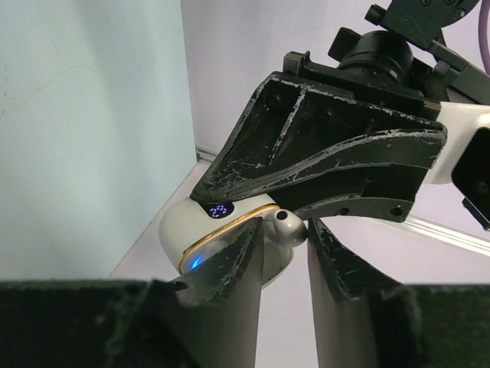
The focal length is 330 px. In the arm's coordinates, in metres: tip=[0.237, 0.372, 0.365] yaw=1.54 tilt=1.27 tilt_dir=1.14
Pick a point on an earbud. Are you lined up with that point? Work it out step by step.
Earbud: pixel (286, 235)
Where the gripper would land if lowered straight down: (274, 219)
Offset right in the picture ≈ -0.006 m (as if seen from straight overhead; perspective puts the point's pixel right of the landing spot)
Offset up in the picture ≈ 0.008 m (as if seen from straight overhead; perspective puts the point's pixel below the landing spot)
Picture right, in the arm's axes = (cos(yaw), sin(yaw)) = (cos(1.54), sin(1.54)) = (0.031, 1.000)
Picture up, in the arm's axes = (-sin(yaw), cos(yaw)) = (-1.000, 0.031)
Move = offset right × picture right + offset up × picture up = -0.006 × (0.031, 1.000) + 0.008 × (-1.000, 0.031) = (-0.008, -0.006) m
New position = tip + move = (0.237, 0.372) + (-0.008, -0.006) = (0.229, 0.366) m
Distance to move = √((-0.008)² + (-0.006)²) = 0.010 m
Lined up (within 0.02 m)? 0.010 < 0.02, so yes
